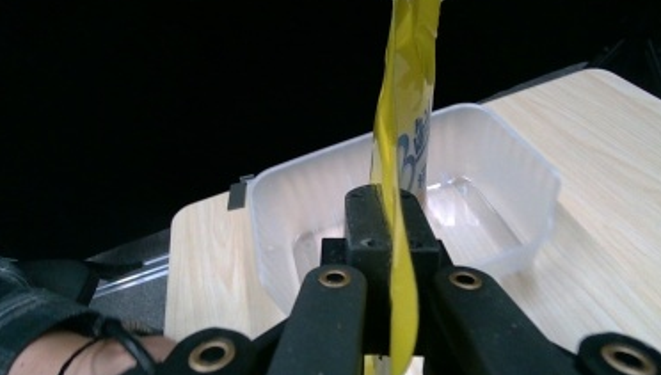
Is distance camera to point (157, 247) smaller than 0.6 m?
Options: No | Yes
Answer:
No
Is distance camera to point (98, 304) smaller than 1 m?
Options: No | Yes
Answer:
No
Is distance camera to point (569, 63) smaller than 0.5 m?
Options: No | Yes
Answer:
No
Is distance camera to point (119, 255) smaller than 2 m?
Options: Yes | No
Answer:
Yes
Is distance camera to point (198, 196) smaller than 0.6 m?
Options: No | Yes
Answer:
No
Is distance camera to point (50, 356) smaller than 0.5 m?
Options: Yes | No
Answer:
Yes
